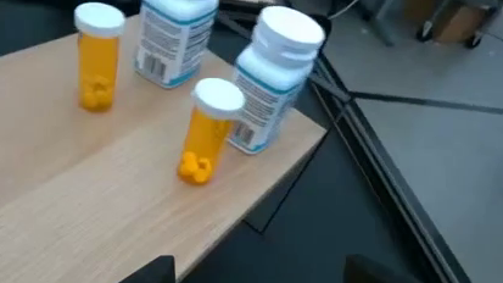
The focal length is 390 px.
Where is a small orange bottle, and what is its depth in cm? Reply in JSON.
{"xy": [217, 95], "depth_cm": 20.1}
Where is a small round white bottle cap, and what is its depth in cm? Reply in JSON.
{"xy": [99, 18], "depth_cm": 21.6}
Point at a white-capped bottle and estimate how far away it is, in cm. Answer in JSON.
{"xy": [274, 64], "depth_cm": 22.8}
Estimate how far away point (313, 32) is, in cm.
22.7
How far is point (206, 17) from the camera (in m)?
0.27
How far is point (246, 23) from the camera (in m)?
0.70
